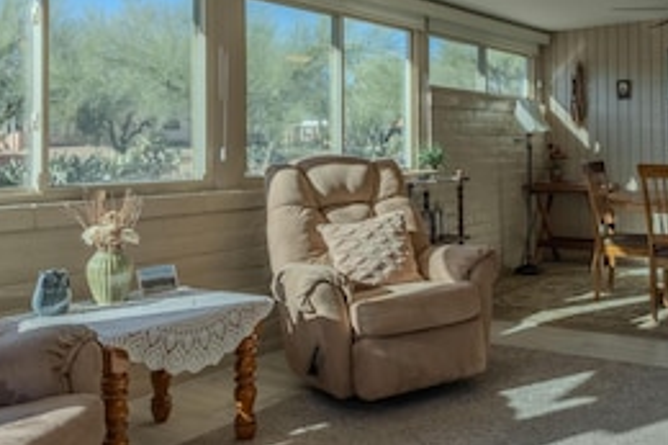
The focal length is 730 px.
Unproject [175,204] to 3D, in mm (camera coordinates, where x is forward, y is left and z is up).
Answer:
(3852, 747, 106)

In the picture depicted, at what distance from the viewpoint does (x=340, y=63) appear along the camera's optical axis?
16.3 ft

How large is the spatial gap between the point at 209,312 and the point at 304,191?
1173 millimetres

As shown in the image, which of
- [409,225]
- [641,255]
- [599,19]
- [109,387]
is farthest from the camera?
[599,19]

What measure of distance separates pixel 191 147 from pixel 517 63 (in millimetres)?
4000

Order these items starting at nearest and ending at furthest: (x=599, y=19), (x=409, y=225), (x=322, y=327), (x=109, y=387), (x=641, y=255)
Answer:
(x=109, y=387) → (x=322, y=327) → (x=409, y=225) → (x=641, y=255) → (x=599, y=19)

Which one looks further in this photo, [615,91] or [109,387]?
[615,91]

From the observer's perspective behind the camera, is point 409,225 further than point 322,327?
Yes

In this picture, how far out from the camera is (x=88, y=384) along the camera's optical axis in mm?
2234

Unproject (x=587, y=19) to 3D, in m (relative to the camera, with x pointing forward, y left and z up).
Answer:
(6.25, -2.33, 1.86)

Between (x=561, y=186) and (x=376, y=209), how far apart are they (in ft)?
10.5

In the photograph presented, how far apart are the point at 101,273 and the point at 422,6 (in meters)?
3.35

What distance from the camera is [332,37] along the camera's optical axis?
4.93 meters

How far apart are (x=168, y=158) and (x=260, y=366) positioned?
3.92ft

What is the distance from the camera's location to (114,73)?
3.76 meters

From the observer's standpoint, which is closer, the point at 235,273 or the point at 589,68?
the point at 235,273

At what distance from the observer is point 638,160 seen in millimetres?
6480

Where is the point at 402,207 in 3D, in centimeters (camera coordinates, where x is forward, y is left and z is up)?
(405, -40, 9)

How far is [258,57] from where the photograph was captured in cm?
439

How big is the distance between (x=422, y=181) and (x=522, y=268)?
1.74 meters

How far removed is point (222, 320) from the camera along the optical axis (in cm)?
286

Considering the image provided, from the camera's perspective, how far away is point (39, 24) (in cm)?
345

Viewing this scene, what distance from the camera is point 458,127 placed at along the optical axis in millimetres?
5903
